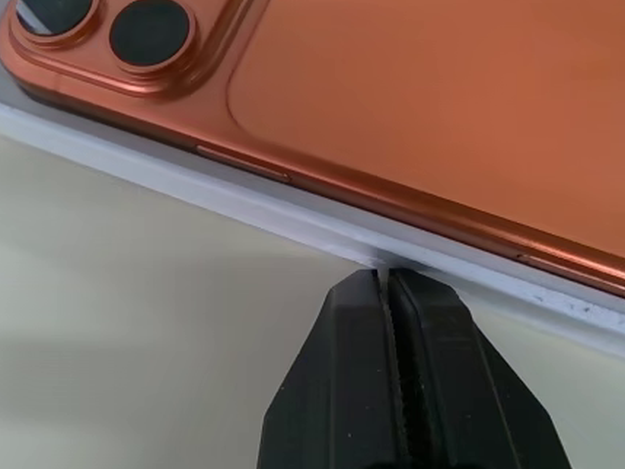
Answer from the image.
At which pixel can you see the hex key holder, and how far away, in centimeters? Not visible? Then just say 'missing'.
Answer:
missing
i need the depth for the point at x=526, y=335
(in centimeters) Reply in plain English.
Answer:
Looks like 9.7 cm.
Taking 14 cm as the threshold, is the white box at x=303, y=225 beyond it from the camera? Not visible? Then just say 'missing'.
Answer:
No
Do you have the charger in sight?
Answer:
No
